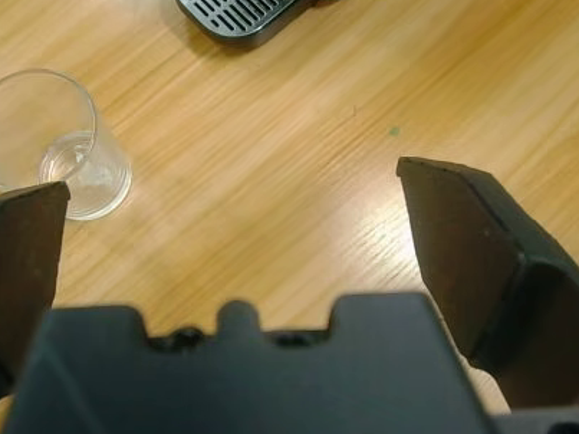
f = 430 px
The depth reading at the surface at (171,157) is 30.3 cm.
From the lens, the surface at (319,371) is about 5.0 cm away.
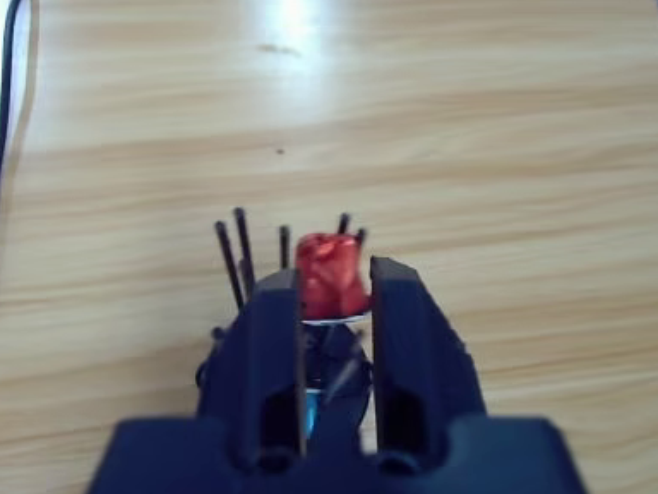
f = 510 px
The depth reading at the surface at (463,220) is 39.9 cm.
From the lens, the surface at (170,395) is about 32.8 cm away.
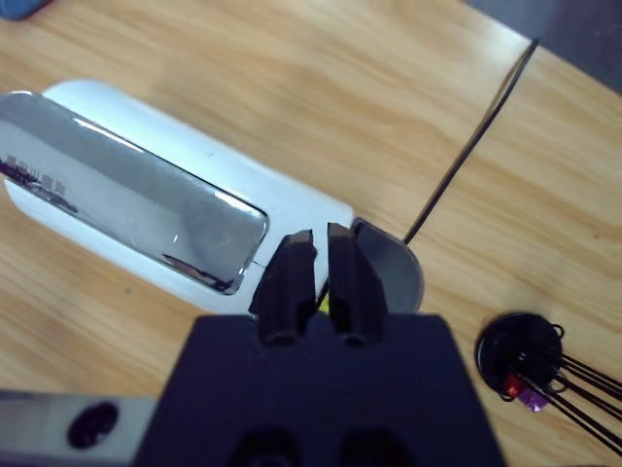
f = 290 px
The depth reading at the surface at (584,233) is 36.5 cm.
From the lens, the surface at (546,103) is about 35.9 cm away.
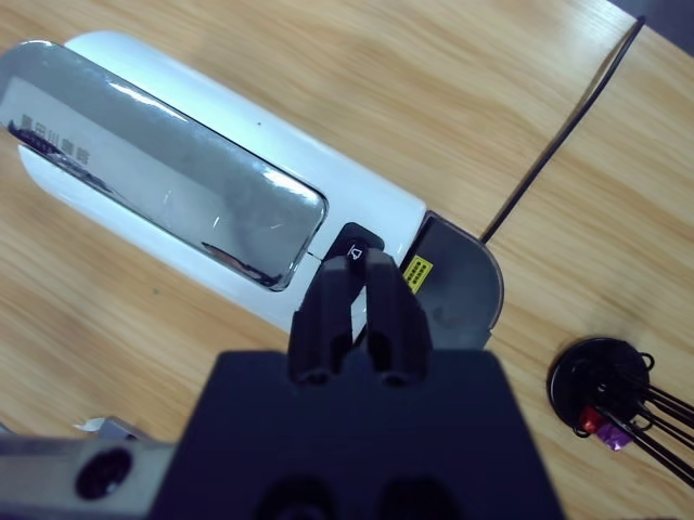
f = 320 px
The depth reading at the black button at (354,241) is 14.1 cm.
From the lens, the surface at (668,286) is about 34.8 cm away.
